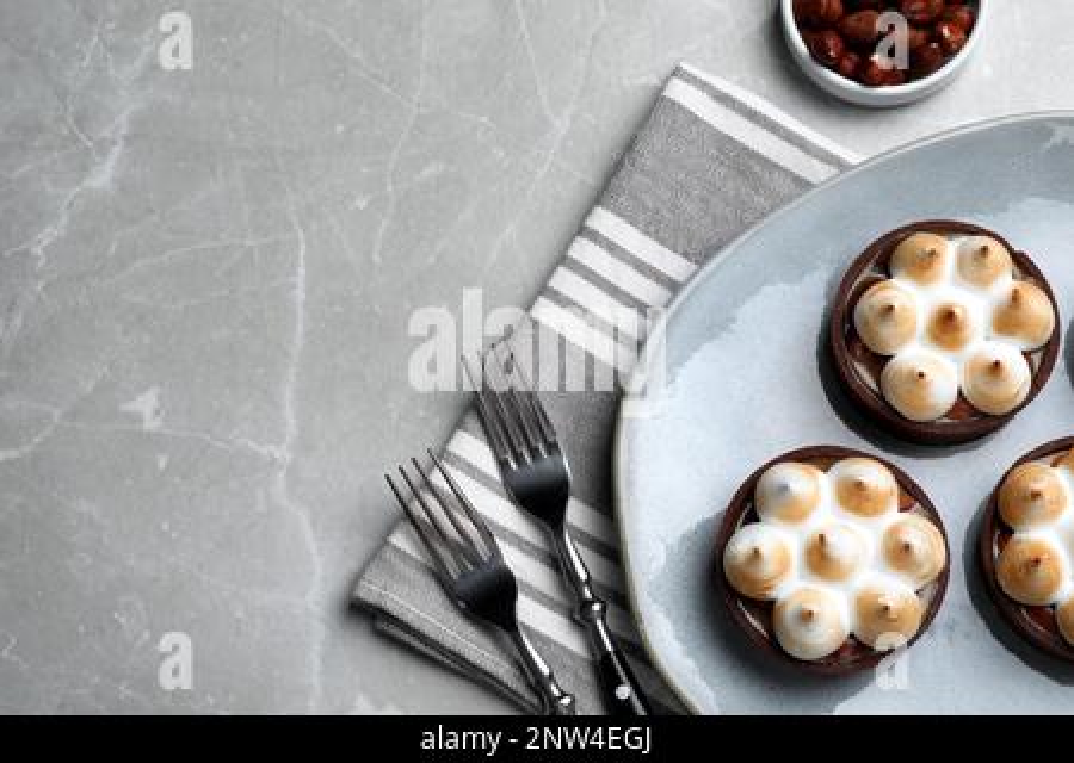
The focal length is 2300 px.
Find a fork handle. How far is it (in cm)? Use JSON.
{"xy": [600, 635], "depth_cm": 79.8}
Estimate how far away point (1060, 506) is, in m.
0.765
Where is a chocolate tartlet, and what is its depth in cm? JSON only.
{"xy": [831, 559], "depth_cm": 75.8}
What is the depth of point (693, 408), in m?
0.806
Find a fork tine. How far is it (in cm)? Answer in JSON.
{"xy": [449, 511], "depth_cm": 80.9}
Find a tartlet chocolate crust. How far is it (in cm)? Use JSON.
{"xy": [762, 609], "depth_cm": 77.2}
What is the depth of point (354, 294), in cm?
85.4
